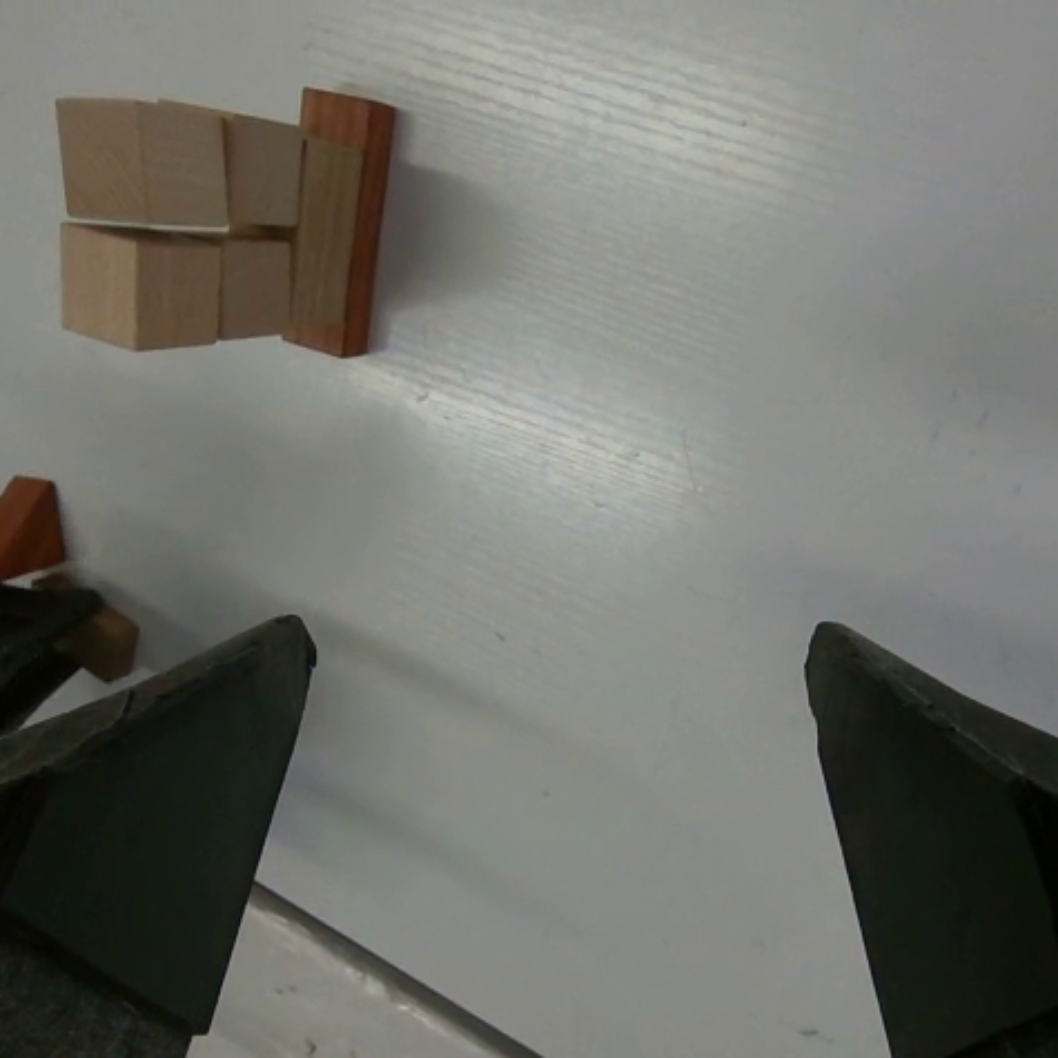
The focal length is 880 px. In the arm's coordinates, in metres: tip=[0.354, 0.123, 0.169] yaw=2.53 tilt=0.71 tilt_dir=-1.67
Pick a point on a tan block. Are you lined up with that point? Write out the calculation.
Tan block: at (139, 288)
Going straight down, the gripper lands at: (763, 469)
Offset right in the image ~ -0.146 m
Offset up in the image ~ 0.059 m
Image right, in the arm's axes = (cos(yaw), sin(yaw)) = (cos(2.53), sin(2.53)) = (-0.819, 0.574)
Image up, in the arm's axes = (-sin(yaw), cos(yaw)) = (-0.574, -0.819)
Move = offset right * image right + offset up * image up = -0.146 * (-0.819, 0.574) + 0.059 * (-0.574, -0.819) = (0.086, -0.132) m
New position = tip + move = (0.354, 0.123) + (0.086, -0.132) = (0.440, -0.009) m
Length of the move = sqrt(0.086**2 + (-0.132)**2) = 0.158 m
Lined up (within 0.02 m)? 0.158 >= 0.02, so no
